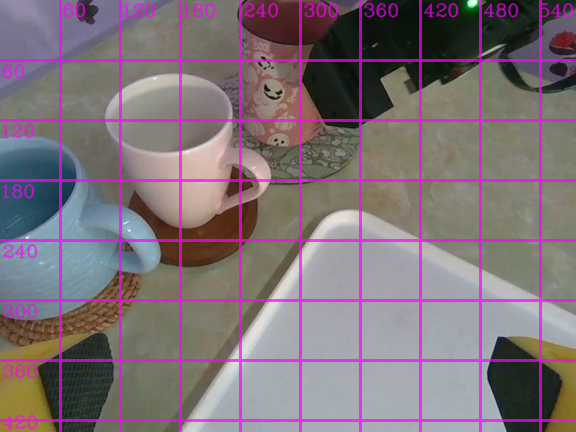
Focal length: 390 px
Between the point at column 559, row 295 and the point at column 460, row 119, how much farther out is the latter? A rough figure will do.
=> 123 mm.
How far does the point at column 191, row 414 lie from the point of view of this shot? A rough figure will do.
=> The camera is 246 mm from the point at column 191, row 414.
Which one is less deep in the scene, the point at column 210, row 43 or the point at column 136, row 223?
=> The point at column 136, row 223, it seems.
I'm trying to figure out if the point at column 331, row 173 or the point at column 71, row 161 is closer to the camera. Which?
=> The closer one is the point at column 71, row 161.
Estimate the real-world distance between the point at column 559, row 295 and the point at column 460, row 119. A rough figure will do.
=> They're about 218 mm apart.
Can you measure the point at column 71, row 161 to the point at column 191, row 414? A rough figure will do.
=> Looks like 178 mm.
